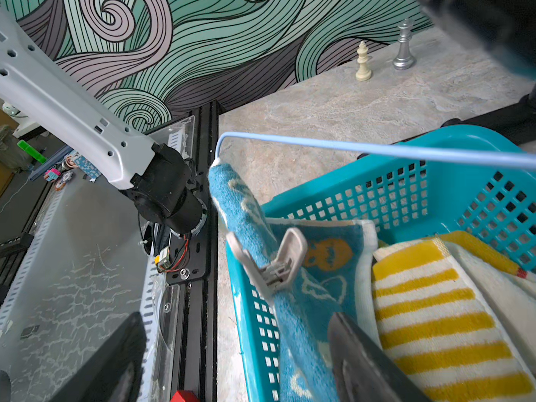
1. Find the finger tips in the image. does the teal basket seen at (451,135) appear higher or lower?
higher
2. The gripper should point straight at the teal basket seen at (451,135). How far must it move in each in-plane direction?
20.4cm to the right; 1.8cm up
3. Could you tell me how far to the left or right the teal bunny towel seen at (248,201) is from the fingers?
1.1cm to the right
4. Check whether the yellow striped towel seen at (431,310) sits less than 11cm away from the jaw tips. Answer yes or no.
no
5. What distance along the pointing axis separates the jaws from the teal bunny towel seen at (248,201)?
9.1cm
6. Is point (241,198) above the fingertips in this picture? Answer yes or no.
yes
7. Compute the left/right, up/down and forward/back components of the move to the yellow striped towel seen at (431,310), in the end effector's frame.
14.3cm to the right; 7.1cm down; 6.4cm forward
